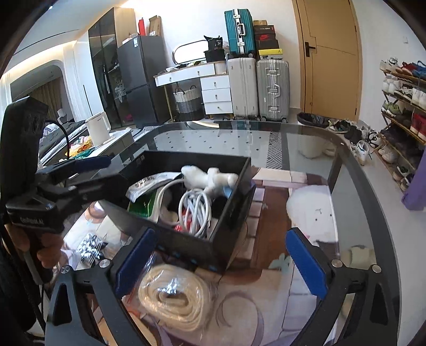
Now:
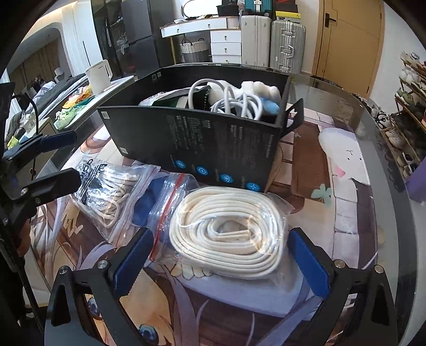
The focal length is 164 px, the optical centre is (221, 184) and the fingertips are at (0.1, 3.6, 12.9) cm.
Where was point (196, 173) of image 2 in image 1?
[173, 254]
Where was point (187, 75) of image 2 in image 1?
[166, 162]
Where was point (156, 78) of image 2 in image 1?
[140, 162]
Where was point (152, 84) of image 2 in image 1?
[138, 167]
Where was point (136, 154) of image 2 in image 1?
[129, 233]
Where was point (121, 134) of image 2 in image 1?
[115, 220]
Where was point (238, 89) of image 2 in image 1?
[206, 175]
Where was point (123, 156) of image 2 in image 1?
[120, 231]
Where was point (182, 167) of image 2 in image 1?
[161, 249]
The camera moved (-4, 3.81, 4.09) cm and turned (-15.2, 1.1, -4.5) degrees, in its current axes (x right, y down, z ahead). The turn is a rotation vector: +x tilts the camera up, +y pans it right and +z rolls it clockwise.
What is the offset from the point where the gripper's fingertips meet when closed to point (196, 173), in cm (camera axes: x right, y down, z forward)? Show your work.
Match in image 1: (173, 254)
Lens distortion: too large to triangulate
Depth ≈ 13.8 cm
Right of the camera = (x − centre x) × depth / focal length = (196 − 221) × 13.8 / 164 = -2.1 cm
Down from the camera = (y − centre y) × depth / focal length = (173 − 184) × 13.8 / 164 = -0.9 cm
Offset = (right, down, depth) − fingertips = (-2.1, -0.9, 13.8) − (0.1, 3.6, 12.9) = (-2.2, -4.5, 0.9) cm
Between the fingers? no
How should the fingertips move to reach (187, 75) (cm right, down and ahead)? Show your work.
Match in image 1: (166, 162)
Lens distortion: too large to triangulate
Depth ≈ 17.8 cm
Right of the camera ≈ -4.4 cm
Down from the camera ≈ -14.4 cm
Offset = (right, down, depth) − fingertips = (-4.4, -14.4, 17.8) − (0.1, 3.6, 12.9) = (-4.5, -18.0, 4.9) cm
Between the fingers? no
